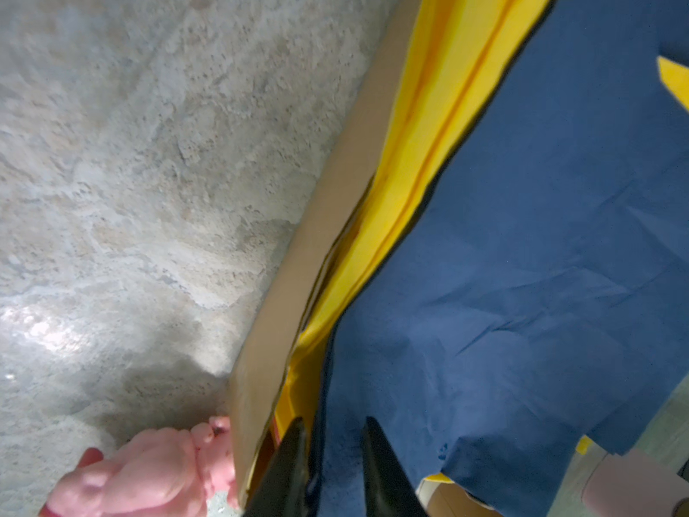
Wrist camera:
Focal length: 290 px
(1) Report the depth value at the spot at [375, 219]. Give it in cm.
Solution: It's roughly 7.5 centimeters from the lens.
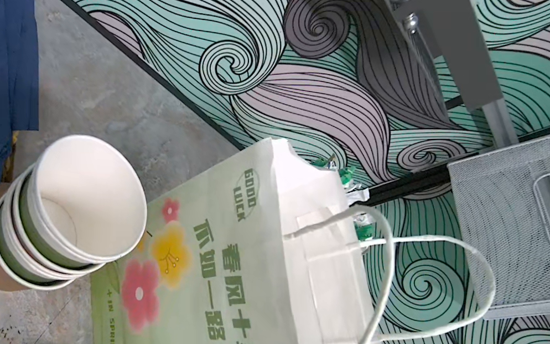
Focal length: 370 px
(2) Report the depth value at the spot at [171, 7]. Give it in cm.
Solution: It's roughly 58.5 centimeters from the lens.
